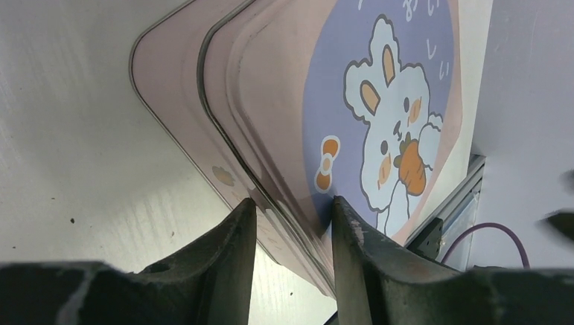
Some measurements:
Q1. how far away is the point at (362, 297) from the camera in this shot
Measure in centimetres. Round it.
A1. around 7 cm

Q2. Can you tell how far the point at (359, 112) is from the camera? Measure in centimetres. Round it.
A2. around 15 cm

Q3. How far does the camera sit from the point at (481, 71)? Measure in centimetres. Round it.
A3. around 45 cm

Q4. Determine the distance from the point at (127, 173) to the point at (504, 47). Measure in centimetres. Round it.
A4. around 58 cm

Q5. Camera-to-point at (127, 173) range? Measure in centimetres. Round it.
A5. around 14 cm

